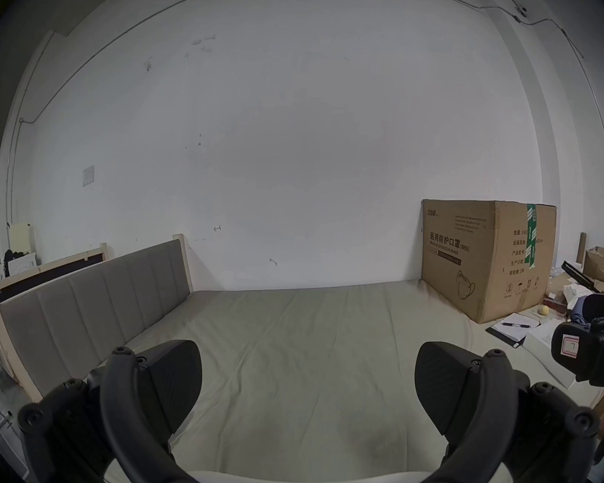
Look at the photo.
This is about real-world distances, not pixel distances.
The Euclidean distance from the spot at pixel x=453, y=367 to the spot at pixel x=219, y=192 measures 1312 mm.
In this image, the spot at pixel x=458, y=300 is behind the spot at pixel x=453, y=367 by roughly 736 mm.
The distance from the spot at pixel x=319, y=182 to the spot at pixel x=458, y=300 is 957 mm.
Measured from the camera, the spot at pixel x=319, y=182 is 1165 mm away.
In camera coordinates, the spot at pixel x=353, y=96 has a depth of 1058 mm.
